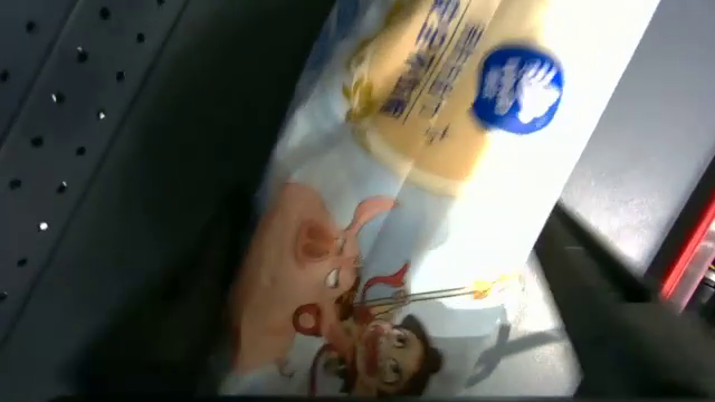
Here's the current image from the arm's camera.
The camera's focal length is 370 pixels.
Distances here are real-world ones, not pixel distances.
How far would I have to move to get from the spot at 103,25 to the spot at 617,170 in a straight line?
Around 27.4cm
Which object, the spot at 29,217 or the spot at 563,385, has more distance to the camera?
The spot at 29,217
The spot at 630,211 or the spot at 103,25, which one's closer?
The spot at 630,211
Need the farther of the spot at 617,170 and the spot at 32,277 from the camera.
The spot at 32,277
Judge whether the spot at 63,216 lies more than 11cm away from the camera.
Yes
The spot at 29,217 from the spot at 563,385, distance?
Around 31.2cm
